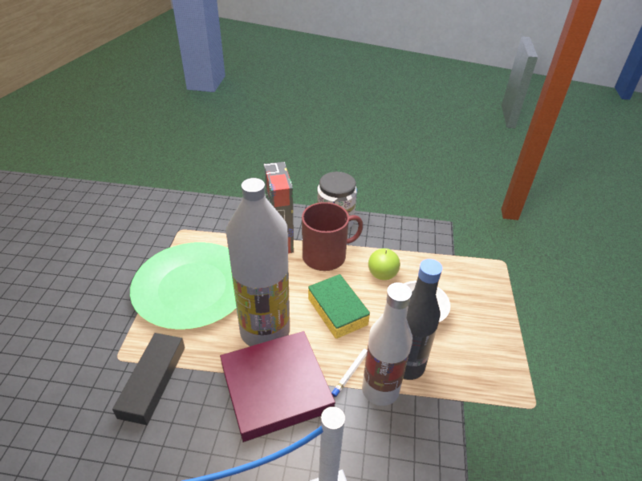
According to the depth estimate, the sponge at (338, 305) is 88 cm from the camera.
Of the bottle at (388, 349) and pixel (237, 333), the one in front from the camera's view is the bottle at (388, 349).
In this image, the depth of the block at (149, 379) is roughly 77 cm.
